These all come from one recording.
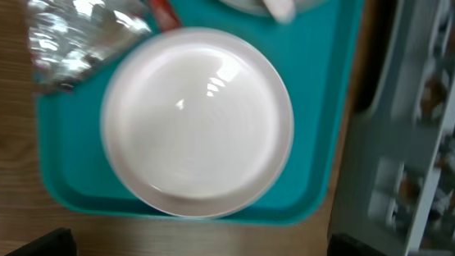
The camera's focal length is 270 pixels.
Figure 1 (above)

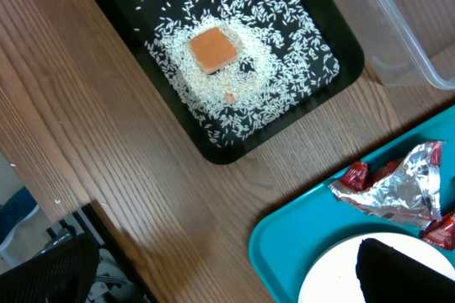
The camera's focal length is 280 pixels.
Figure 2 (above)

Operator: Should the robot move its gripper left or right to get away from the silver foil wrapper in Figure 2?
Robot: Left.
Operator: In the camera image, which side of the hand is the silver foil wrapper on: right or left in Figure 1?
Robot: Left.
